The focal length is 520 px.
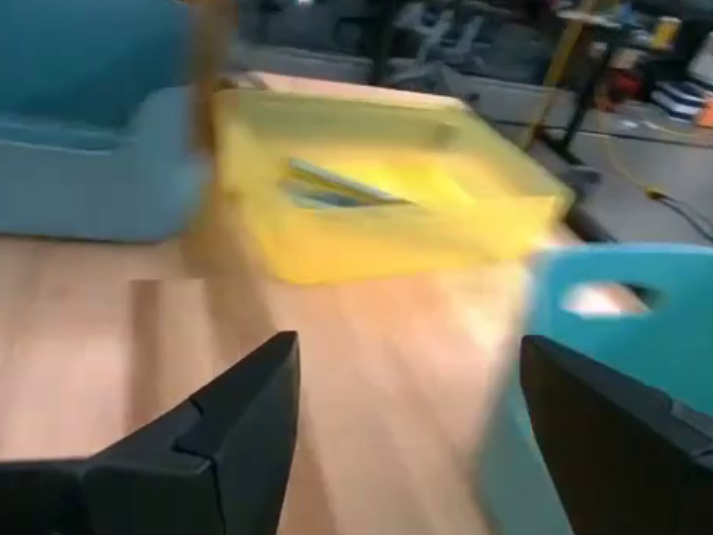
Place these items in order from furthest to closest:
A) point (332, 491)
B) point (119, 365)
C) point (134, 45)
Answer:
point (134, 45) > point (119, 365) > point (332, 491)

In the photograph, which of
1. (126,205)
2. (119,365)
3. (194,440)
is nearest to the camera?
(194,440)

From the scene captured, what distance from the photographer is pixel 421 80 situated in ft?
11.264

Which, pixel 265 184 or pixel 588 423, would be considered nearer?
pixel 588 423

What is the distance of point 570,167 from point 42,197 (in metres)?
3.145

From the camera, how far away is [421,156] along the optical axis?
1.821 ft

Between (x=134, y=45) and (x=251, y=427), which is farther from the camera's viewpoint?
(x=134, y=45)

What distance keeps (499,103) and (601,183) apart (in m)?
1.001

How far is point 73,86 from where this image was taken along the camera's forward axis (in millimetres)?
419

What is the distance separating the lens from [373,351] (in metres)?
0.327

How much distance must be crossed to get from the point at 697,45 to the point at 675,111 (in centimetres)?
64.1

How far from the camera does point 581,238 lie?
508 millimetres

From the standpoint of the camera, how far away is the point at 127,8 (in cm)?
39.3

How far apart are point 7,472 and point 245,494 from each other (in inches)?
1.63

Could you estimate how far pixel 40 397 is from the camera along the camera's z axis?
25.3cm

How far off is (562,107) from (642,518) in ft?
13.696

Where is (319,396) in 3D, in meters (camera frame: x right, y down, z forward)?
(-0.020, 0.072, 0.290)

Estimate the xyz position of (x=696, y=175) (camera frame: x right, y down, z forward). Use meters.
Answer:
(2.416, -0.655, 3.533)

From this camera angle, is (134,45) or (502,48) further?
(502,48)

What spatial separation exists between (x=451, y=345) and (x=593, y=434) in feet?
0.898

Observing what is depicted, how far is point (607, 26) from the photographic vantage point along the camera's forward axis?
7.910 feet

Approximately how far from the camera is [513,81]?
378.1cm

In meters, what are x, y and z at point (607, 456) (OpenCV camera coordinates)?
(0.037, 0.028, 0.073)
